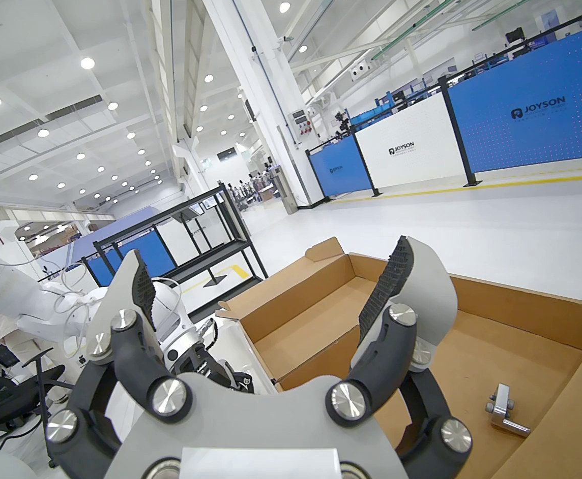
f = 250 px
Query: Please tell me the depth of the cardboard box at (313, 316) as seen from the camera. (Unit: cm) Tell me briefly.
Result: 54.8 centimeters or so.
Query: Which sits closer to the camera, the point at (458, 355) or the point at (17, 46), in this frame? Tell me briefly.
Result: The point at (458, 355), by the look of it.
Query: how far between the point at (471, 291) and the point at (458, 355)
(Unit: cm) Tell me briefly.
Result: Just about 10.2 centimeters.
